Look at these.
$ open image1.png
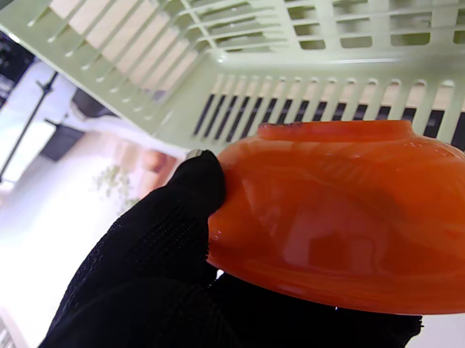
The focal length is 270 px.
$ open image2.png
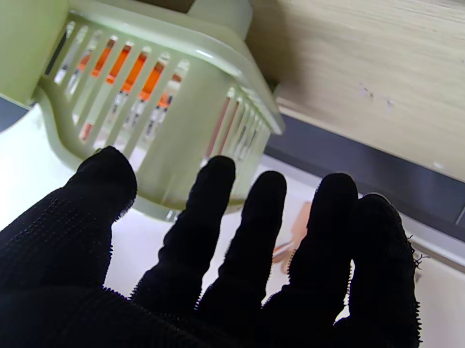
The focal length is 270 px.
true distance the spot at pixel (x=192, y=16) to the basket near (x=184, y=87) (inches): 2.6
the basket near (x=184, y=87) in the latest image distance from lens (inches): 8.3
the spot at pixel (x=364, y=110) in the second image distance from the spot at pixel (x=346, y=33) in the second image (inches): 6.4
